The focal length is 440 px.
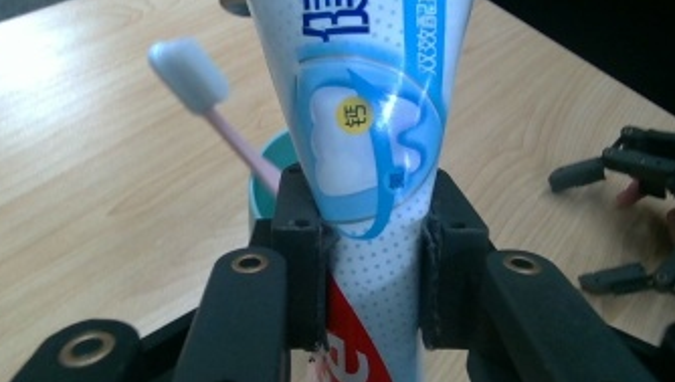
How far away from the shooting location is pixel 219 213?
0.971ft

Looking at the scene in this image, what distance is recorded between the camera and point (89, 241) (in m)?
0.267

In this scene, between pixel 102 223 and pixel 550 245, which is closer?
pixel 102 223

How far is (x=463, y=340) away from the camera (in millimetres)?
85

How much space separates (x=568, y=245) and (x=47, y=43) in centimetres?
44.4

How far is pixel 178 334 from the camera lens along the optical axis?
0.237ft

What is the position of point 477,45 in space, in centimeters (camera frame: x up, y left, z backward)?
(15.4, -14.9, -47.0)

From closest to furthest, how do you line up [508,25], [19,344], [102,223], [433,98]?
[433,98] → [19,344] → [102,223] → [508,25]

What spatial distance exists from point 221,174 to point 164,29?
0.547ft

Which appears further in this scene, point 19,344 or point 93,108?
point 93,108

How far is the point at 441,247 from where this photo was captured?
8.0cm

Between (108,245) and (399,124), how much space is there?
0.248m

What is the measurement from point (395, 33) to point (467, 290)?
48 mm

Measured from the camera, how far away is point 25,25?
1.177 ft

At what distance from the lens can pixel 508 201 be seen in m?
0.354

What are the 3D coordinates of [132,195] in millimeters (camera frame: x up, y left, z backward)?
(-3, 137, -291)

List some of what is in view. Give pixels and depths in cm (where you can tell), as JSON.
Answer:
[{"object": "pink toothbrush", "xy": [211, 93], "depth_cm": 15.8}, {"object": "cup", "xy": [263, 205]}, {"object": "tube", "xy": [370, 144], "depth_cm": 7.7}]

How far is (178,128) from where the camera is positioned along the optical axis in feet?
1.083
